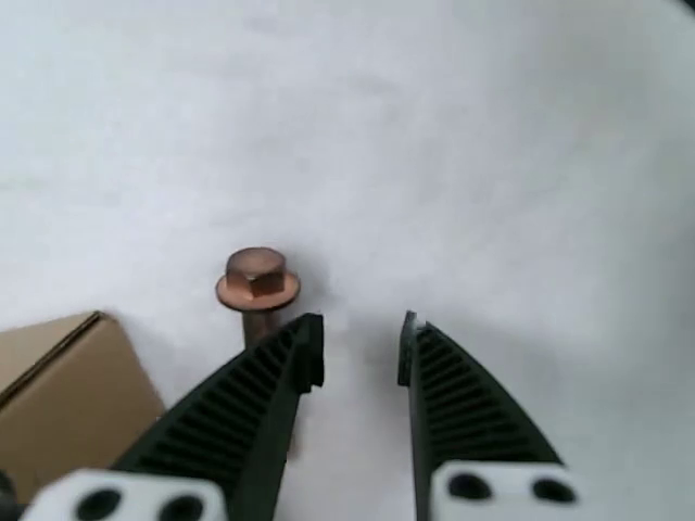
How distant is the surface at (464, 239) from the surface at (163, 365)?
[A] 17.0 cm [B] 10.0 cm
B
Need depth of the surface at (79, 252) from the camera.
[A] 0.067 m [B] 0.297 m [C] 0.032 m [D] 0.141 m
D
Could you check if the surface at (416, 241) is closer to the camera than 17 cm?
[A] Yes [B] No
A
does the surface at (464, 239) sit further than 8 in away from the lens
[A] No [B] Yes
A
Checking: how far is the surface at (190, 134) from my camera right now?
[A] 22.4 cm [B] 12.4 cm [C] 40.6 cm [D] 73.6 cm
B
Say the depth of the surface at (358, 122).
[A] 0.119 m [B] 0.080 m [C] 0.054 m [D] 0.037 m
A
